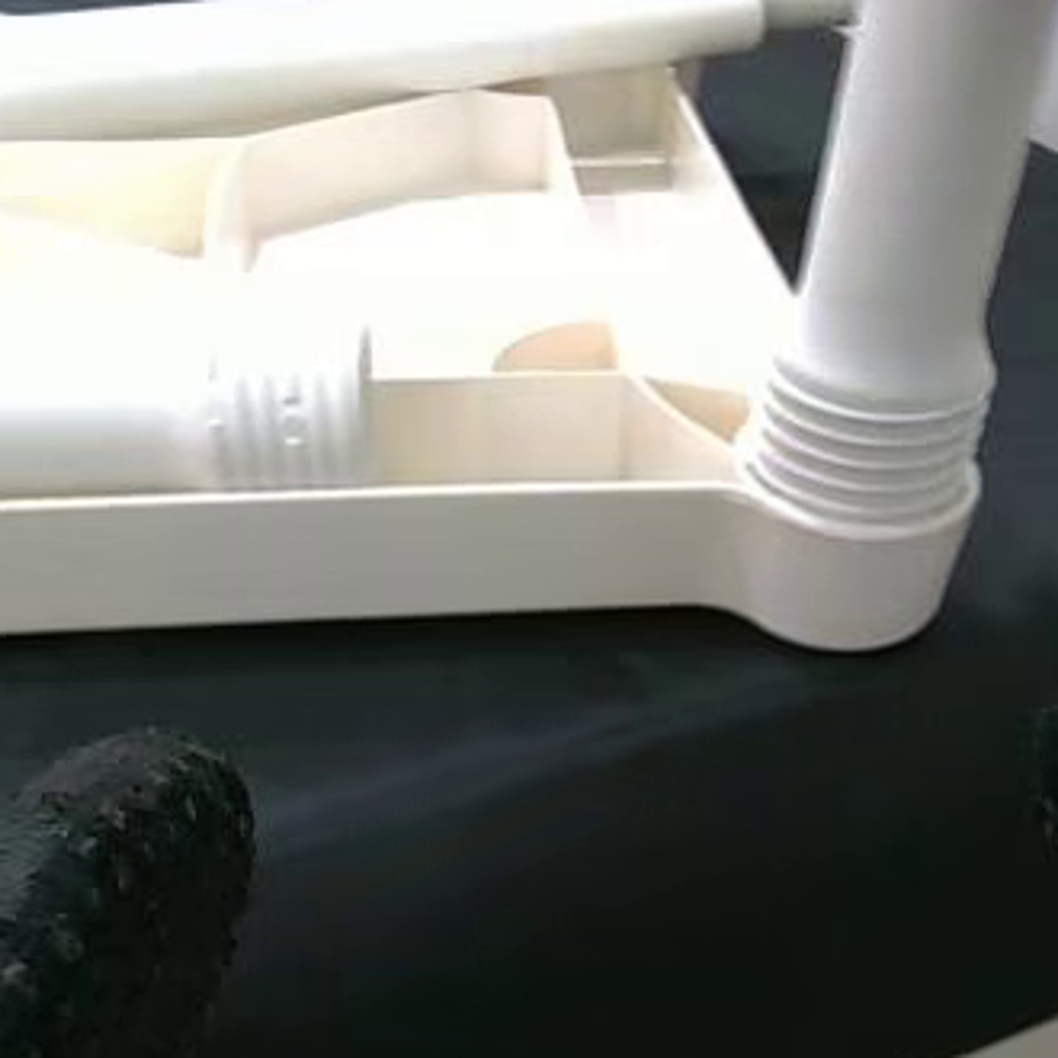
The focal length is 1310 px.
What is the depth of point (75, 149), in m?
0.408
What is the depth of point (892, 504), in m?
0.254
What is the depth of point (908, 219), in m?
0.223
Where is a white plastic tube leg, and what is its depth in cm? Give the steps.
Position in the image: (864, 434)
Opposite edges: (821, 192), (1004, 225)
Size in the image = √((1004 - 821)² + (225 - 192)²) = 186 px
Actual size ≈ 3.2 cm
Distance = focal length × actual size / size in the image = 1310 × 3.2 / 186 = 22.5 cm
